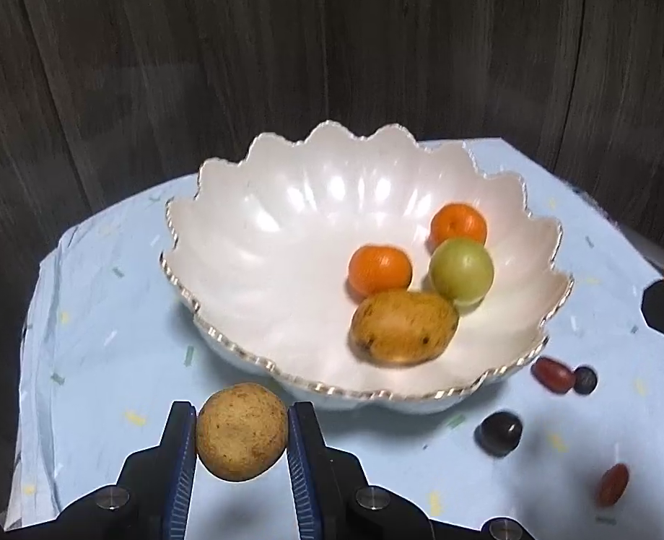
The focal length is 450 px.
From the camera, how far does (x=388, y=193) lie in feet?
1.311

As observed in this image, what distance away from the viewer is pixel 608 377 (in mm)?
281

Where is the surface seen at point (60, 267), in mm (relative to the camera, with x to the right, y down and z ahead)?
(-237, -5, 340)

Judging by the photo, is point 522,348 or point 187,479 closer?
point 187,479

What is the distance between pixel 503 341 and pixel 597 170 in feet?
1.218

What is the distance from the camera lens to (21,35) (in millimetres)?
296

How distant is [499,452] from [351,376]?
0.105 meters

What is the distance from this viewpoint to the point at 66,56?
34.6cm

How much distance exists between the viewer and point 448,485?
228 millimetres

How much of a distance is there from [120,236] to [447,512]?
34.8cm

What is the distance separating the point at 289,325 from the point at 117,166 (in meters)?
0.307

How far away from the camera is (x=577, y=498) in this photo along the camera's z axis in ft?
0.710

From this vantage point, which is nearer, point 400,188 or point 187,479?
point 187,479

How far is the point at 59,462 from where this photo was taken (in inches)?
8.33

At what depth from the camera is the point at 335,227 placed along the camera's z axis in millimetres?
387

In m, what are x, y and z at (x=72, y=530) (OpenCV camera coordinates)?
(-0.041, 0.043, 0.054)

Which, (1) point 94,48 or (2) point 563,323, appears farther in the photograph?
(1) point 94,48

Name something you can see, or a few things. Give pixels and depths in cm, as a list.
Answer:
- green apple [461,273]: 29.4 cm
- white scalloped bowl [268,245]: 36.0 cm
- yellow mango [403,328]: 26.4 cm
- dark plum [499,433]: 23.3 cm
- brown round fruit [241,431]: 10.6 cm
